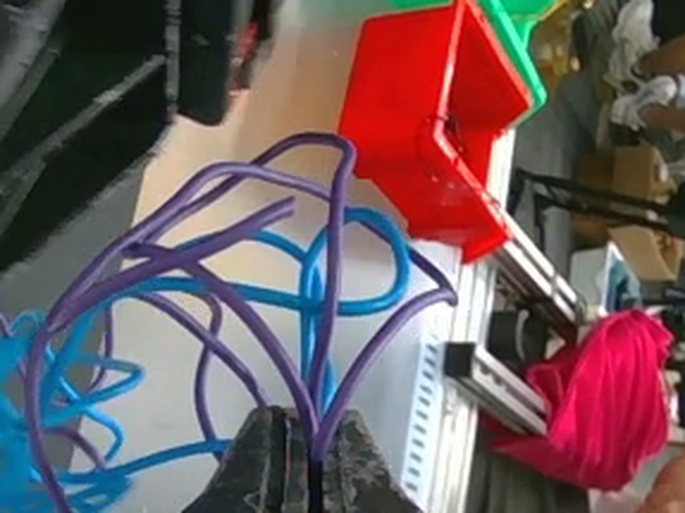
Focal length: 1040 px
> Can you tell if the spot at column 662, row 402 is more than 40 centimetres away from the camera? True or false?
True
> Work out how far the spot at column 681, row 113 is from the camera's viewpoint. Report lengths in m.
4.125
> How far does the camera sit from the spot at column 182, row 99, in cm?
18.0
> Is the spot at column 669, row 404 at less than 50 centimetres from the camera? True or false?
False
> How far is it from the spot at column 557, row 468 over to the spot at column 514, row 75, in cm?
45.1
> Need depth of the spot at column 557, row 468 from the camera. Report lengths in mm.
1056
